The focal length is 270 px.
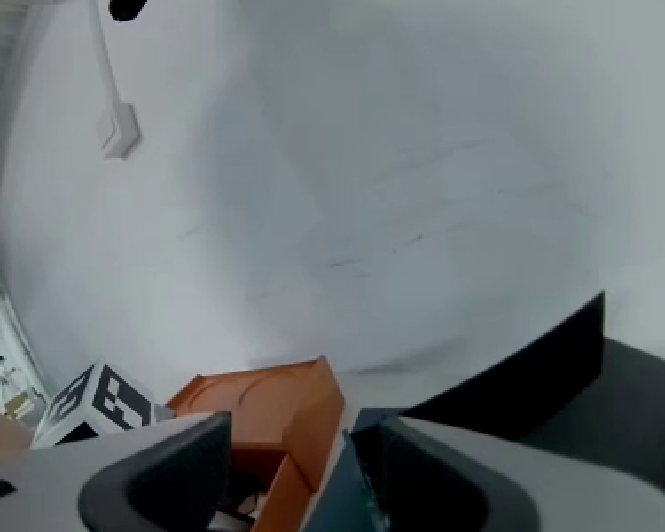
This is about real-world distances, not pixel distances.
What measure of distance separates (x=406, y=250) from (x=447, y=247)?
50 millimetres

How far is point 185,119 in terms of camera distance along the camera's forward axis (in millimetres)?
384

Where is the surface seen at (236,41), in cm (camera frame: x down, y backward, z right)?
(-33.3, -32.1, -13.0)

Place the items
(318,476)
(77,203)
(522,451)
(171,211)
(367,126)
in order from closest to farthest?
(522,451) → (318,476) → (367,126) → (171,211) → (77,203)

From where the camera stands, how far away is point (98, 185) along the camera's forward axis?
1.665ft

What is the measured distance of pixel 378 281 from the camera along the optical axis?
36.0 cm

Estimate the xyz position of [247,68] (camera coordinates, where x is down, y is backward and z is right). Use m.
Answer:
(-0.285, -0.330, -0.114)

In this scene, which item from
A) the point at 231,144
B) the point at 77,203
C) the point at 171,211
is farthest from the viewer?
the point at 77,203

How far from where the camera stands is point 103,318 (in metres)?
0.681

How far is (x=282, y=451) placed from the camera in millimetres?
210

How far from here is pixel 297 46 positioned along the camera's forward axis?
0.303 meters

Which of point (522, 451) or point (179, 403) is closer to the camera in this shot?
point (522, 451)

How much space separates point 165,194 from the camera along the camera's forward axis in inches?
17.36

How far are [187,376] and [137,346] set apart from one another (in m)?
0.213

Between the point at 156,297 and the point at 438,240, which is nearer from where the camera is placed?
the point at 438,240

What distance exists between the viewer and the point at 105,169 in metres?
0.483

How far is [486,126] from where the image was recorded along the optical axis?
0.884ft

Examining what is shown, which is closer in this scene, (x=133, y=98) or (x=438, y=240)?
(x=438, y=240)

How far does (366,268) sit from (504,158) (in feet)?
0.699

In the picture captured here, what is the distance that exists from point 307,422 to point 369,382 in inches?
5.83

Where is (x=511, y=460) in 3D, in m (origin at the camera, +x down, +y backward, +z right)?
(0.057, -0.063, 0.056)

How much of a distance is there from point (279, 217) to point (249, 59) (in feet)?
0.772

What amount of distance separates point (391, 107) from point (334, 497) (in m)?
0.380
